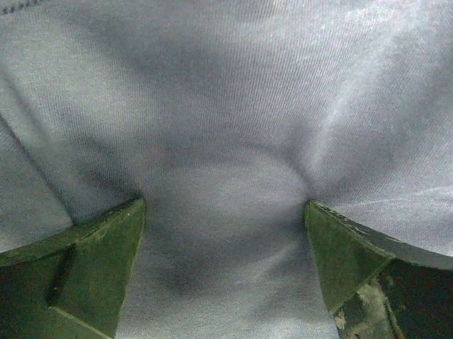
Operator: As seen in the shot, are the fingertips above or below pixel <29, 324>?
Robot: Above.
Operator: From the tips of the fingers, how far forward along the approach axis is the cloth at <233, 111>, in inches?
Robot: Around 0.6 inches.
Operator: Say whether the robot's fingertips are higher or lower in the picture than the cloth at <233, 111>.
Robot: Lower.
